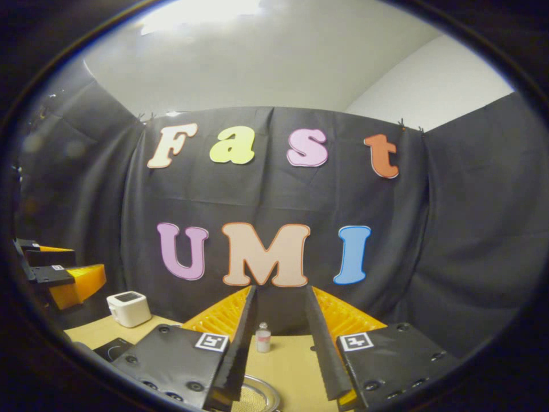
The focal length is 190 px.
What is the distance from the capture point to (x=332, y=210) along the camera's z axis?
0.736 m

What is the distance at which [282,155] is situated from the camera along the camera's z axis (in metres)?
0.785

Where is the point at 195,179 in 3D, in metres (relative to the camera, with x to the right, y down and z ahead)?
(-0.359, -0.135, 0.771)

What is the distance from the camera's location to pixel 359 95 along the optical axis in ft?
6.627

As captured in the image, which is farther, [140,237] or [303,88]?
[303,88]

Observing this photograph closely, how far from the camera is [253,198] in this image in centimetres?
74.7

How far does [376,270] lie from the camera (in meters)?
0.698

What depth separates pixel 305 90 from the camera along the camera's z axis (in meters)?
2.041

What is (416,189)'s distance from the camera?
2.391 ft

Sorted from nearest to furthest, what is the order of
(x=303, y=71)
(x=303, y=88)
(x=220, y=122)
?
1. (x=220, y=122)
2. (x=303, y=71)
3. (x=303, y=88)

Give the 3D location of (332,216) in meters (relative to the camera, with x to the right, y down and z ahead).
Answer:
(0.240, 0.047, 0.732)

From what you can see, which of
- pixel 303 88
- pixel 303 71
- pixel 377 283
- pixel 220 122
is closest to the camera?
pixel 377 283

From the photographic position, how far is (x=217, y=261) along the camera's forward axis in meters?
0.720

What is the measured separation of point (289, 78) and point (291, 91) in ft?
0.933

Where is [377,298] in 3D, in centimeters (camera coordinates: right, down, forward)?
(50.0, 51.6, 68.6)

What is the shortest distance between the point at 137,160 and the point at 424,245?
1.564 m

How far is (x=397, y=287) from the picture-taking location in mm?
690

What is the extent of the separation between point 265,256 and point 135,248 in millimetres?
676

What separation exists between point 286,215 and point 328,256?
0.864 ft

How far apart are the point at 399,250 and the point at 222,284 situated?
0.823 meters

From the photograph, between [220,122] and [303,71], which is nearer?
[220,122]

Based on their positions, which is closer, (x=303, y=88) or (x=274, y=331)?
(x=274, y=331)

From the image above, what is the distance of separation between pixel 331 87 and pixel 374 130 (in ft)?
5.883
